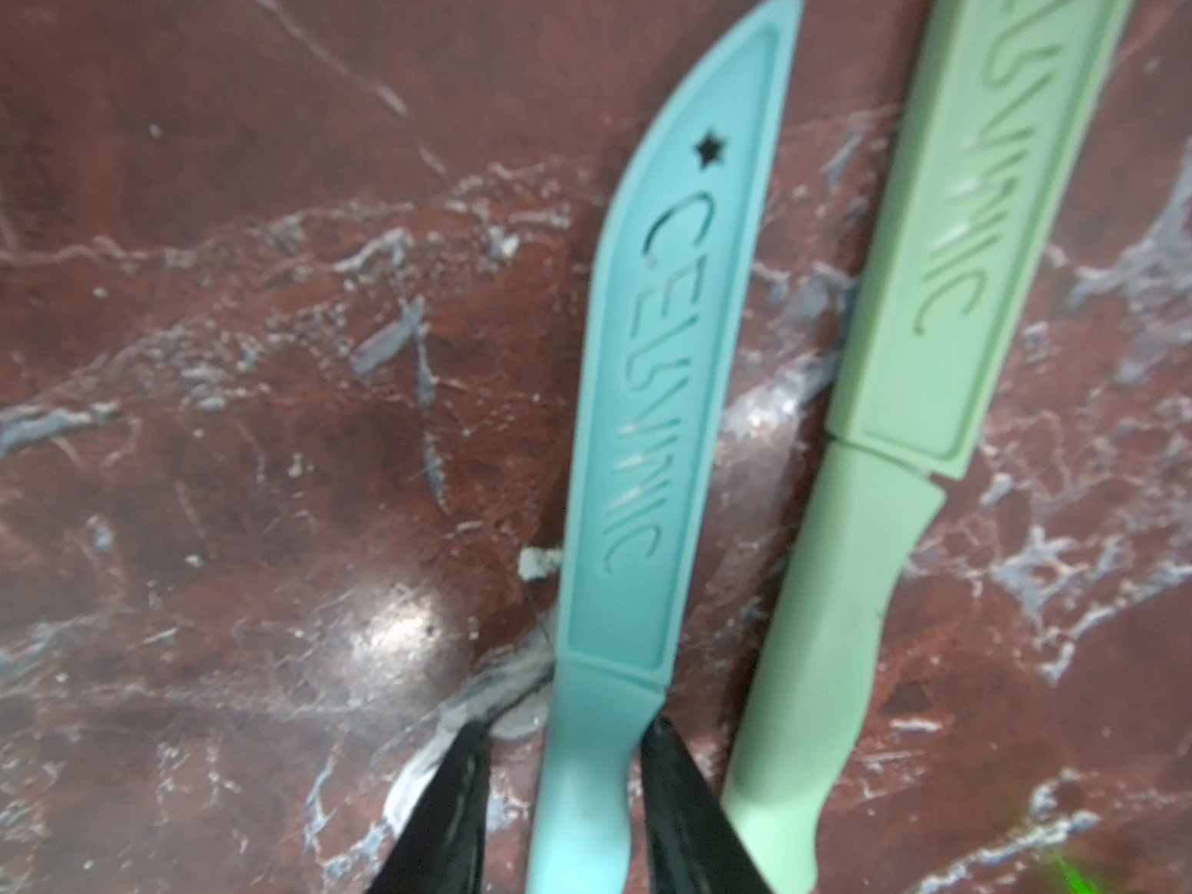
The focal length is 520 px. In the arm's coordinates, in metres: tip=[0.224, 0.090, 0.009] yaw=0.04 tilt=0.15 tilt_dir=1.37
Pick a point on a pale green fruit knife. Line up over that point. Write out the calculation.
Pale green fruit knife: pixel (1014, 57)
Going straight down, the gripper lands at: (567, 745)
Gap right in the picture: about 0.051 m
Gap up in the picture: about 0.100 m
Picture right, in the arm's axes = (cos(yaw), sin(yaw)) = (cos(0.04), sin(0.04)) = (0.999, 0.040)
Picture up, in the arm's axes = (-sin(yaw), cos(yaw)) = (-0.040, 0.999)
Move = gap right * picture right + gap up * picture up = 0.051 * (0.999, 0.040) + 0.100 * (-0.040, 0.999) = (0.047, 0.102) m
New position = tip + move = (0.224, 0.090) + (0.047, 0.102) = (0.271, 0.192) m
Length of the move = sqrt(0.047^2 + 0.102^2) = 0.112 m
Lined up before the move (within 0.02 m)? 0.112 >= 0.02, so no
